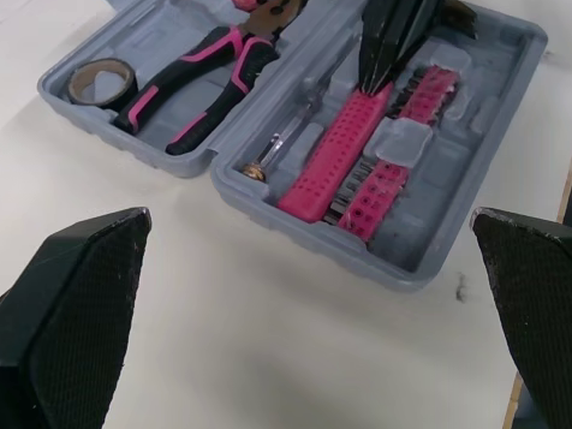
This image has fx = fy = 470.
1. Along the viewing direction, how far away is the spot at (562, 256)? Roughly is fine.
Around 7 centimetres.
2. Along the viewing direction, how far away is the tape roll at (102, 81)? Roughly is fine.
Around 29 centimetres.
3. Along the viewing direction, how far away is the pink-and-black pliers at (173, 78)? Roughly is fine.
Around 28 centimetres.
